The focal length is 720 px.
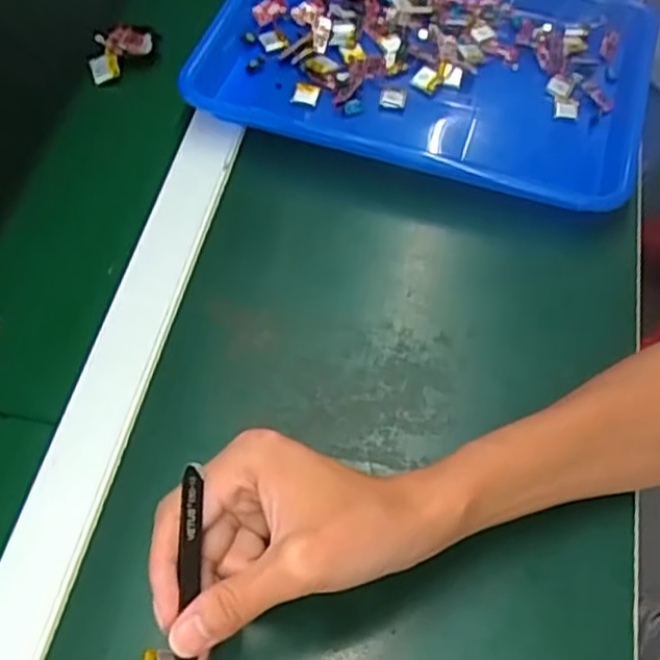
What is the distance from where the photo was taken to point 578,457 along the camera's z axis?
14.07 inches

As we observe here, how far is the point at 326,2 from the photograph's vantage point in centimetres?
64.4

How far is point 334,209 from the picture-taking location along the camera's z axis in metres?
0.543

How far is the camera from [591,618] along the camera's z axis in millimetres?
358

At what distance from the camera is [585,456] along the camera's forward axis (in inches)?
14.15

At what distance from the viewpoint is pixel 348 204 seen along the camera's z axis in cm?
54.9

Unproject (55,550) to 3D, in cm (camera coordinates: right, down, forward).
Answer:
(-14.7, 12.1, 38.5)

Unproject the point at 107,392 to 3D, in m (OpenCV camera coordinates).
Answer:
(-0.130, 0.040, 0.435)

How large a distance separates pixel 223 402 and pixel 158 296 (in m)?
0.084

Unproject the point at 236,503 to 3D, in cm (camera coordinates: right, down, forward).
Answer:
(-4.1, 7.9, 31.9)

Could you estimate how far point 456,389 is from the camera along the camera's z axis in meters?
0.443

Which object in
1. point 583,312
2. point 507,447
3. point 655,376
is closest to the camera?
point 507,447

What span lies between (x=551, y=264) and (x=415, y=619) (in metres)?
0.268

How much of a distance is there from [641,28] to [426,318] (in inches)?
13.74

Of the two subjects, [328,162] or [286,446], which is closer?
[286,446]

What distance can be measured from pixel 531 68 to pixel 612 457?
0.368 meters

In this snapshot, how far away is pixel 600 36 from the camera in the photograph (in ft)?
2.064

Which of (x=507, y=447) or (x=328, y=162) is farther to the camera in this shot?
(x=328, y=162)

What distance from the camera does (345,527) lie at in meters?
0.299

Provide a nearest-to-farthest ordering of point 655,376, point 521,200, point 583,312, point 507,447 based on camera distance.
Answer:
point 507,447 → point 655,376 → point 583,312 → point 521,200

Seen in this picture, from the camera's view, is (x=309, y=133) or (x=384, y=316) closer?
(x=384, y=316)

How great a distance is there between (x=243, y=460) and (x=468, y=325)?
8.26 inches

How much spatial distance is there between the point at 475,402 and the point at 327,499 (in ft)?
0.516
